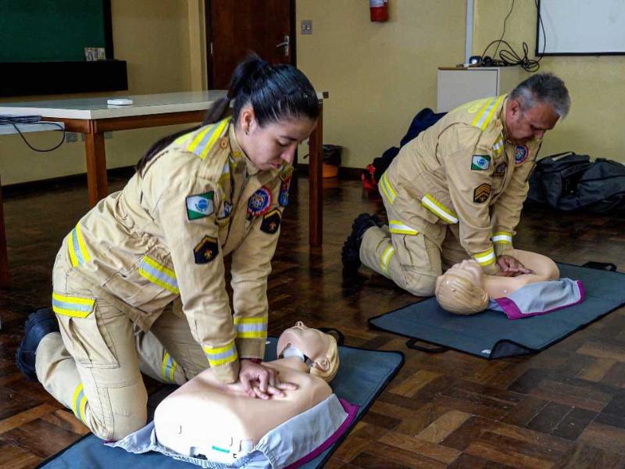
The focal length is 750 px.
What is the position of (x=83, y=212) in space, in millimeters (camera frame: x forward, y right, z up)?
(4863, -1482, 144)

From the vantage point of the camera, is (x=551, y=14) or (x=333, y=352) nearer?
(x=333, y=352)

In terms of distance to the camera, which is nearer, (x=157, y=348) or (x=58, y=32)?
(x=157, y=348)

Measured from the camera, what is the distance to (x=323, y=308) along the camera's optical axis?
9.76ft

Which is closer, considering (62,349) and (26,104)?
(62,349)

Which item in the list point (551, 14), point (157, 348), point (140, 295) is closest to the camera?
point (140, 295)

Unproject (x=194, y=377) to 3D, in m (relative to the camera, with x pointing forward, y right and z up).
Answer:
(1.94, -0.30, -0.37)

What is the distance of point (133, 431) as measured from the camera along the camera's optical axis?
191cm

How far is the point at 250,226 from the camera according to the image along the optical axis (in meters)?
1.90

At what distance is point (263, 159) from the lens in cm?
172

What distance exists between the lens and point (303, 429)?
5.99 ft

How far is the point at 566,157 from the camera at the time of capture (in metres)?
4.93

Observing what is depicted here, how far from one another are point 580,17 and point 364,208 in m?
1.94

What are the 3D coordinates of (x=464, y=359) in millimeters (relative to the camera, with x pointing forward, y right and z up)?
(2434, 493, -407)

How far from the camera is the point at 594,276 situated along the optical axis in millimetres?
3309

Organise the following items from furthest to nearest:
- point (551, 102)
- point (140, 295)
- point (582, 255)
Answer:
point (582, 255) > point (551, 102) > point (140, 295)

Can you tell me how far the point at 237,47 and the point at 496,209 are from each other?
4033 mm

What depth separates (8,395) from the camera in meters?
2.22

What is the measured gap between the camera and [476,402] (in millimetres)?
2125

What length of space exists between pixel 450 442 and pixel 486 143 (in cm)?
128

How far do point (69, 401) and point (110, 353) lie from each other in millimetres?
242

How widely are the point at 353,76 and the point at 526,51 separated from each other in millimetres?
1531

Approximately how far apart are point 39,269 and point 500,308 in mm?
2108
